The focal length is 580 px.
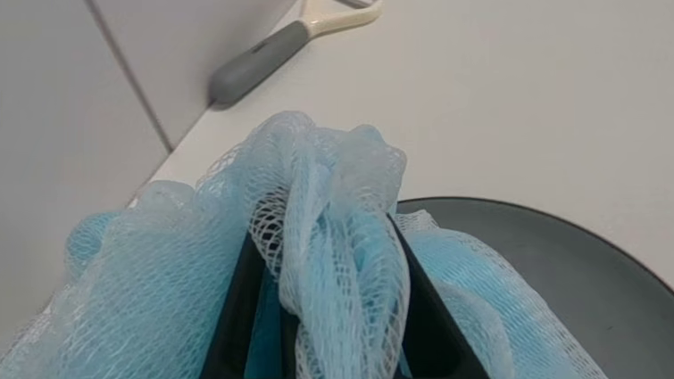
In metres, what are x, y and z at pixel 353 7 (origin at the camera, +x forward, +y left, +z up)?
(0.452, -0.011, 0.139)

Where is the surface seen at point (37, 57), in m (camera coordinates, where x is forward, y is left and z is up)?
(0.275, 0.150, 0.067)

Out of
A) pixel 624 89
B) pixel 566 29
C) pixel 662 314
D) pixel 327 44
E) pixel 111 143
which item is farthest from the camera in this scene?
pixel 327 44

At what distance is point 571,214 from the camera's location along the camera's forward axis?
32.2 cm

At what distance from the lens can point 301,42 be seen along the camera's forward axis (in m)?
0.427

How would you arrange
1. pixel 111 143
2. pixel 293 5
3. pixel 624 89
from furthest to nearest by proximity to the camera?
pixel 293 5
pixel 624 89
pixel 111 143

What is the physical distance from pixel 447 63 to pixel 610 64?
0.097 metres

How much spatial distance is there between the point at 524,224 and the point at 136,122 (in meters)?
0.235

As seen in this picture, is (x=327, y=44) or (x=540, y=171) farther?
(x=327, y=44)

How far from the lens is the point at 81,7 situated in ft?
0.952

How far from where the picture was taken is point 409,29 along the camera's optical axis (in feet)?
1.404

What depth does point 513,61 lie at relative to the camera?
15.52 inches

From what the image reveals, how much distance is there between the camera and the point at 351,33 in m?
0.435

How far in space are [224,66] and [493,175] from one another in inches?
7.69

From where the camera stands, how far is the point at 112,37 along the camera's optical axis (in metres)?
0.315

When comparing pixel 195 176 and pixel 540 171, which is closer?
pixel 540 171

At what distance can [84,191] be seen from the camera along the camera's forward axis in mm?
330

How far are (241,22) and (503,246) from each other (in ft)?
0.783

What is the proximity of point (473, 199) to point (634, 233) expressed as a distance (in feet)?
0.260

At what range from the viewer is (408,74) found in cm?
40.0

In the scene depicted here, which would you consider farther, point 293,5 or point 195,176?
point 293,5

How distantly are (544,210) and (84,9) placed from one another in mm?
267

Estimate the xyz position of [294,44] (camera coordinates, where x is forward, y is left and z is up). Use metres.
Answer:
(0.424, 0.032, 0.106)
